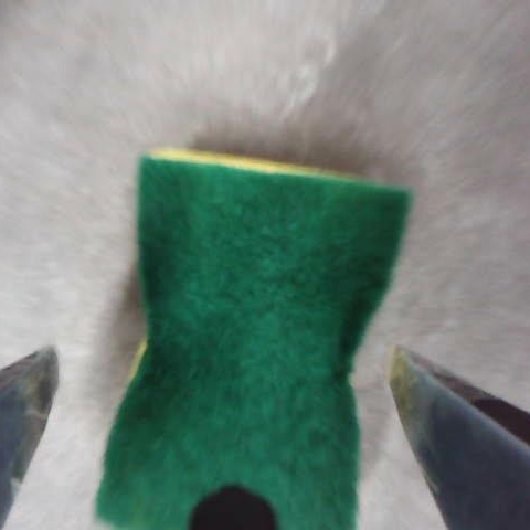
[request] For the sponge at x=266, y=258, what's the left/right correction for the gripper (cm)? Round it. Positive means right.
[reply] 1
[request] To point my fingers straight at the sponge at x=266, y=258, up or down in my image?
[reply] up
